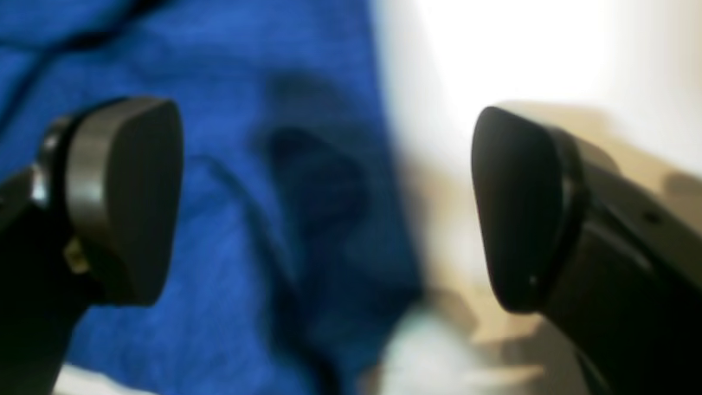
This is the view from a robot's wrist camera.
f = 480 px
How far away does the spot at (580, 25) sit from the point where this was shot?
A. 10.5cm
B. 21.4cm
A
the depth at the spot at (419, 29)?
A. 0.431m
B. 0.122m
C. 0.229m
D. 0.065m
B
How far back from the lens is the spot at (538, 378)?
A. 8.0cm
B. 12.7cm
B
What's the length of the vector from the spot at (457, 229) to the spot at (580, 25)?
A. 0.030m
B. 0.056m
B
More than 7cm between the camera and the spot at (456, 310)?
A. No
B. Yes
B
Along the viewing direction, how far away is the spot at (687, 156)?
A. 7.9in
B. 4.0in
B
